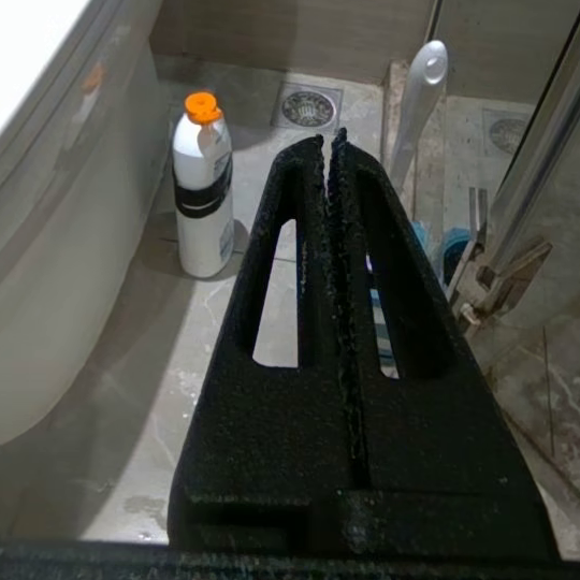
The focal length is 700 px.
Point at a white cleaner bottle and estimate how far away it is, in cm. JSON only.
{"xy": [201, 187], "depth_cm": 68.9}
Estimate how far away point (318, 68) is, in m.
1.024
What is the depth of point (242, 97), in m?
0.997
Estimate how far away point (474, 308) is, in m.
0.492
